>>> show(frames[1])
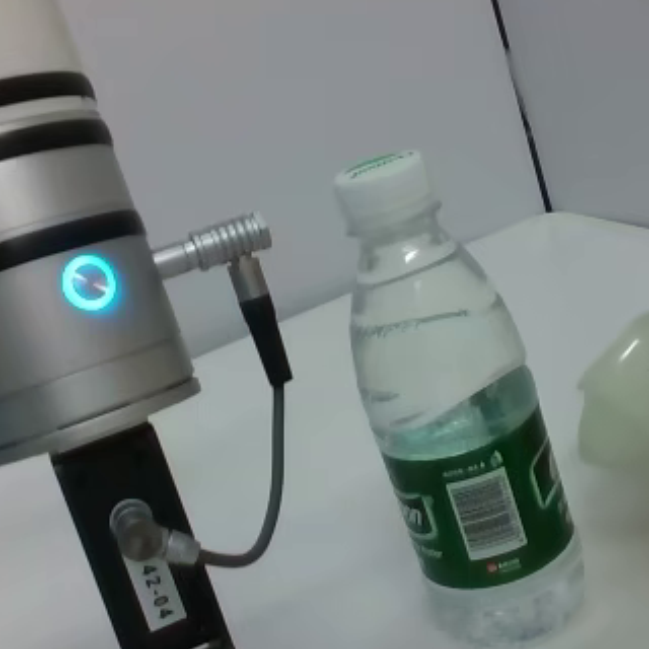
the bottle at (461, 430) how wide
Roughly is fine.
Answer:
2in
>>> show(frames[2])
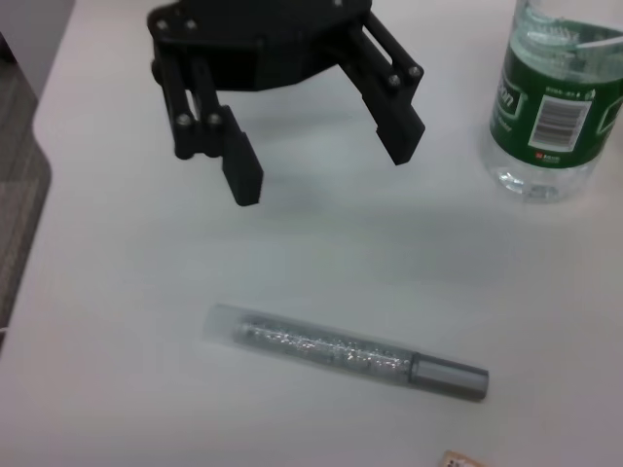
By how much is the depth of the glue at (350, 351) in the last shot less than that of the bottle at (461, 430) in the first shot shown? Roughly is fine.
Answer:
6in
